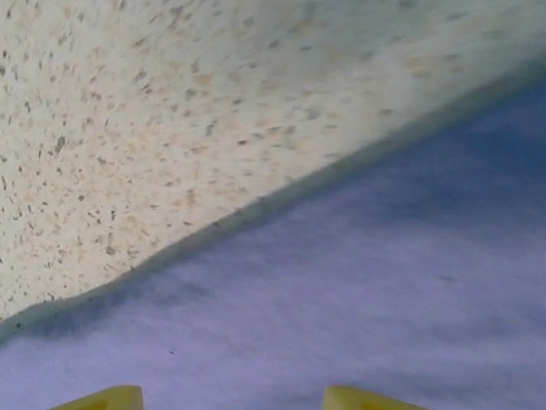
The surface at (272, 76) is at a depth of 14.2 centimeters.
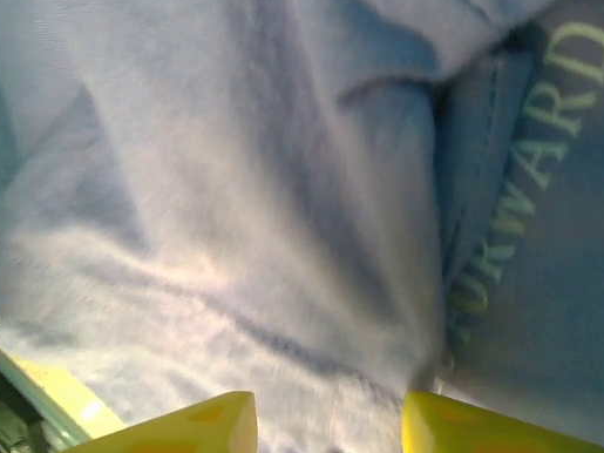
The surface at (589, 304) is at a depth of 7.3 centimeters.
